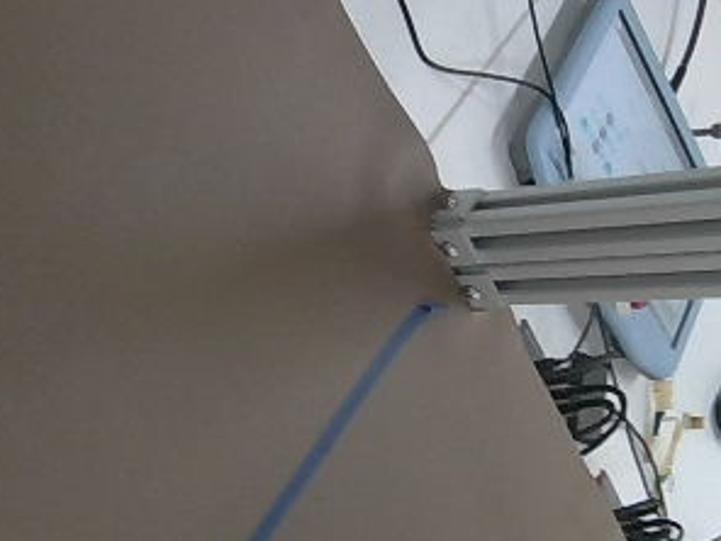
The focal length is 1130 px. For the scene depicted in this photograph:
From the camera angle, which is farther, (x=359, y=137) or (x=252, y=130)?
(x=359, y=137)

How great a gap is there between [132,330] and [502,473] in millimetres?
331

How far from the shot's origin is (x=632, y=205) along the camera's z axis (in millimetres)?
529

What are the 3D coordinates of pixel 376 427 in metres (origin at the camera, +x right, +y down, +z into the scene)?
(0.009, 0.087, 0.627)

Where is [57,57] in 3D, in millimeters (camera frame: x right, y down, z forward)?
(-117, -83, 457)

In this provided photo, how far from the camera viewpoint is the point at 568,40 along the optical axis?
96.2 cm

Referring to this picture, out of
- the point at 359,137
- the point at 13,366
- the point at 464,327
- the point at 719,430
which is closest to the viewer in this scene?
the point at 13,366

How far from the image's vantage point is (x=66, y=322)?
463 millimetres

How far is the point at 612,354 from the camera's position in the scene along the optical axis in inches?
40.95

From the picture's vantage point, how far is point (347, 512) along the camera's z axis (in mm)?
609

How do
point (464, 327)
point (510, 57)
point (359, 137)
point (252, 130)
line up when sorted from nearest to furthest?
point (252, 130) < point (359, 137) < point (464, 327) < point (510, 57)

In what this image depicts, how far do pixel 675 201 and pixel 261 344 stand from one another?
208 millimetres

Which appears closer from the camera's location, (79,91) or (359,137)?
(79,91)

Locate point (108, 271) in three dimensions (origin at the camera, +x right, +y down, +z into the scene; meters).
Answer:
(-0.104, 0.001, 0.479)

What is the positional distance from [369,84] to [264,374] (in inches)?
6.60

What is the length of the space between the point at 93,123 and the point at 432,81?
16.42 inches

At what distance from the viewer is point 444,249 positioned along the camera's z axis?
25.21 inches

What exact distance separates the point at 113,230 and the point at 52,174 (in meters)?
0.04

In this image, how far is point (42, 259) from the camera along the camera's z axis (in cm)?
45.4

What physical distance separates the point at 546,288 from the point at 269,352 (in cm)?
16.4

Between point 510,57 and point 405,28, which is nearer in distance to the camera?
point 405,28

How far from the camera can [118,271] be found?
1.584 ft

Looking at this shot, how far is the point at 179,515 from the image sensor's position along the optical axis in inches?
20.20
